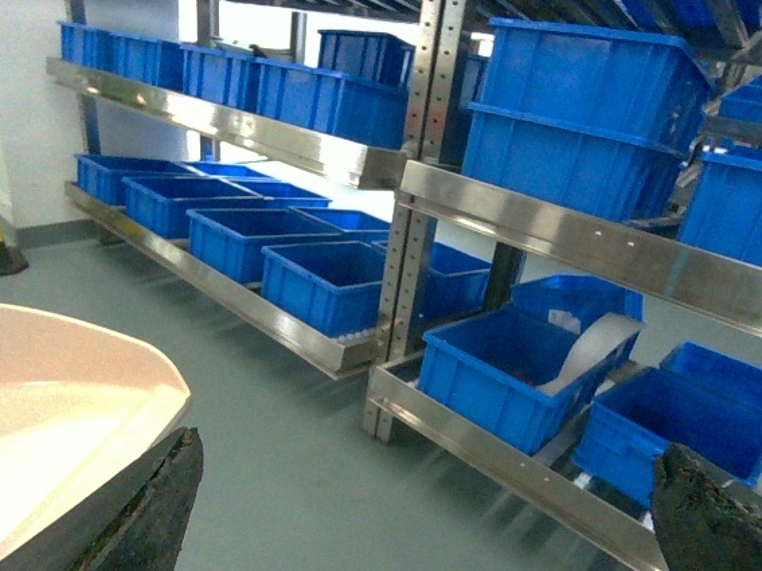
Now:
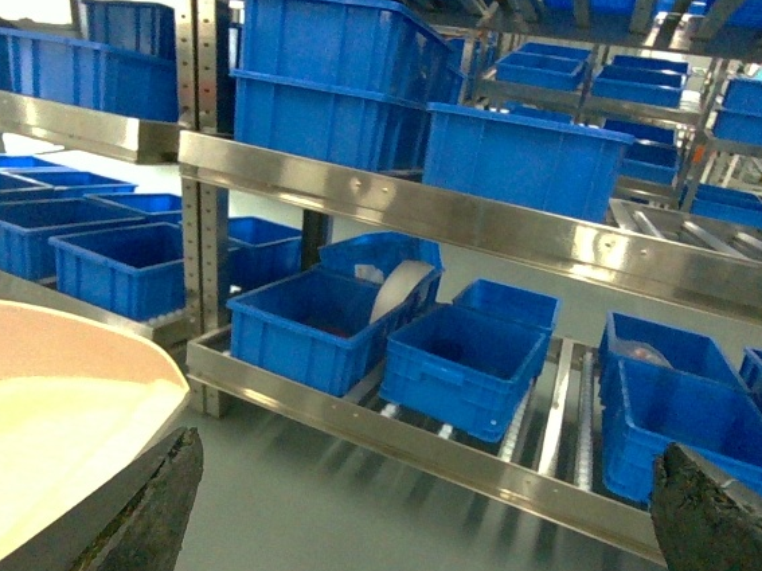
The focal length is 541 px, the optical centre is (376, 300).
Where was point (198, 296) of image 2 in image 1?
[389, 321]
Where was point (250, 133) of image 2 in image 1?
[479, 168]
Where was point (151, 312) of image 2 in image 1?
[342, 329]
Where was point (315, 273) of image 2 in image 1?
[506, 312]
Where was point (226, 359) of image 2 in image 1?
[412, 390]
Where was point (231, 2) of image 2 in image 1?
[474, 34]
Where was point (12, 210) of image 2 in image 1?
[232, 217]
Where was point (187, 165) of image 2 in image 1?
[403, 193]
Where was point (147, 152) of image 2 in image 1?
[367, 177]
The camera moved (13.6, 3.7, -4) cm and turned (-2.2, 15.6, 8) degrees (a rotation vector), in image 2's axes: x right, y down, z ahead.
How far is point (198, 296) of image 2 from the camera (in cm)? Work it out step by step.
Match in image 1: (389, 321)
Lens distortion: small
Corrected for the turn = (389, 321) rotated by (2.2, -15.6, -8) degrees = (241, 309)
Parallax in x = 241 - 198 = 43 px
Pixels from centre = 241 - 376 = -135 px
Depth = (focal length * move right - pixels from centre * move ahead) / parallax = (541 * 13.6 - (-135) * (-4)) / 43 = (7357.6 - 540) / 43 = 6817.6 / 43 = 158.5 cm
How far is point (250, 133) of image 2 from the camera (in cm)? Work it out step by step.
Match in image 1: (479, 168)
Lens distortion: small
Corrected for the turn = (479, 168) rotated by (2.2, -15.6, -8) degrees = (310, 144)
Parallax in x = 310 - 250 = 60 px
Pixels from centre = 310 - 376 = -66 px
Depth = (focal length * move right - pixels from centre * move ahead) / parallax = (541 * 13.6 - (-66) * (-4)) / 60 = (7357.6 - 264) / 60 = 7093.6 / 60 = 118.2 cm
